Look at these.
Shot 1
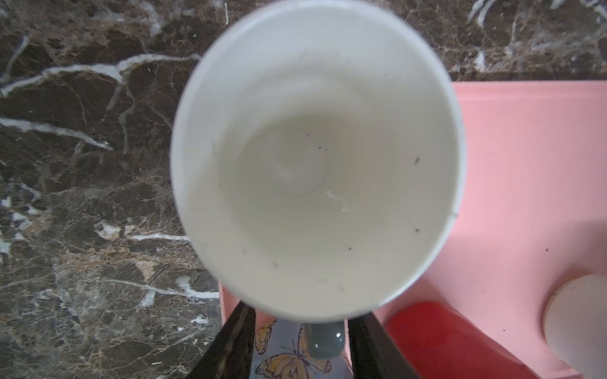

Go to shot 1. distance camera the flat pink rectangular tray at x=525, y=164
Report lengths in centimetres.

17.8 centimeters

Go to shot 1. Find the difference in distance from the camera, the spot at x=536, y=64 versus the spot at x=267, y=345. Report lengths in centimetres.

2.8 centimeters

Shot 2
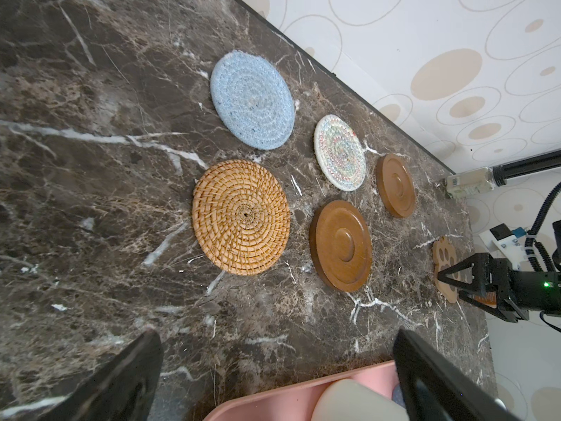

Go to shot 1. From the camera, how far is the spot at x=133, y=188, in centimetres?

15.2 centimeters

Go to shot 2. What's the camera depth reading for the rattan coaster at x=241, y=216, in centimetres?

22.6 centimeters

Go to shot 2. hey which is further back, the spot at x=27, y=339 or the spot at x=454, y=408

the spot at x=27, y=339

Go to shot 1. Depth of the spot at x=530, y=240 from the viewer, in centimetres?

18.8 centimeters

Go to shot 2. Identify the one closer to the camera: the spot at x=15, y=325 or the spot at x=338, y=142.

the spot at x=15, y=325

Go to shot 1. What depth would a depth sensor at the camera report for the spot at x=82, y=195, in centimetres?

14.9 centimeters

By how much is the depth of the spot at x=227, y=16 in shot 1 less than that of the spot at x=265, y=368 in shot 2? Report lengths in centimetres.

7.4 centimeters

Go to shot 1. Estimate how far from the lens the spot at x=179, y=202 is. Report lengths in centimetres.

5.4 centimeters

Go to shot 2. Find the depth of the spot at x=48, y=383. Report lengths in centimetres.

13.7 centimeters

